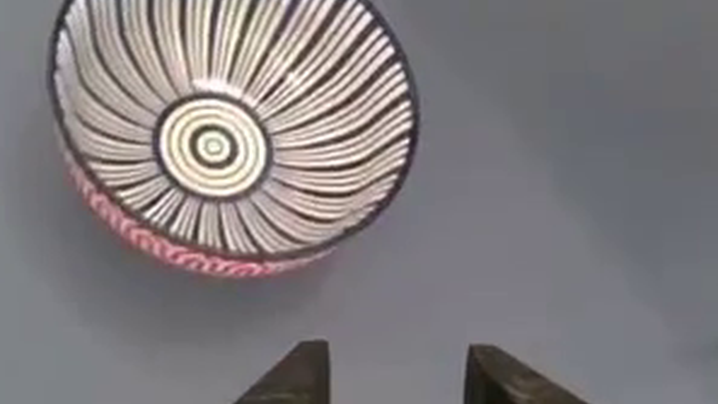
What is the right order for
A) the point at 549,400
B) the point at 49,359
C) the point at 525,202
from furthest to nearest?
the point at 525,202 > the point at 49,359 > the point at 549,400

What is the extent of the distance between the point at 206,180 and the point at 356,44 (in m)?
0.071

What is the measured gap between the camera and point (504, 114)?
0.344 metres

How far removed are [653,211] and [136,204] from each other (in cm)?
22.3

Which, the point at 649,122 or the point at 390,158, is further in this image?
the point at 649,122

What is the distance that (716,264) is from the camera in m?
0.351

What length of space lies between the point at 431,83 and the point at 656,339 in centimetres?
13.9

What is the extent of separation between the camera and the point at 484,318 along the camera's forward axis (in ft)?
0.965

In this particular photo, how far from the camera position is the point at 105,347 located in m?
0.240

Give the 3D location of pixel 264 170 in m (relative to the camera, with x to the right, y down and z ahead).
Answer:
(-0.034, -0.011, 0.284)

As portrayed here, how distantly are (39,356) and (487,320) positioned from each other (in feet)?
0.515

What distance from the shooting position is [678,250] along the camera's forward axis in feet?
1.137

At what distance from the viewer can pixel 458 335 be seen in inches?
11.31

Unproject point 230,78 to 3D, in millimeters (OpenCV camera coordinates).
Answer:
(-47, -45, 289)

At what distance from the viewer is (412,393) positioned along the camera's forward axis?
27.0 centimetres

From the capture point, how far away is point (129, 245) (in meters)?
0.258

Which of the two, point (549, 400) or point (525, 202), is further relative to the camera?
point (525, 202)

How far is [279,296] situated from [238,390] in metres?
0.036

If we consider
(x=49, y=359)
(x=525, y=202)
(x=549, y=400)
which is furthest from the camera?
(x=525, y=202)

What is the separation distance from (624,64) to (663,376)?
15.4 cm

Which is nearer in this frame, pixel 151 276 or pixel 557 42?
pixel 151 276

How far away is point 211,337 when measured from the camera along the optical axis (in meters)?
0.253

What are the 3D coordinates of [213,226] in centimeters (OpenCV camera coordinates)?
(-5.0, 0.8, 26.8)
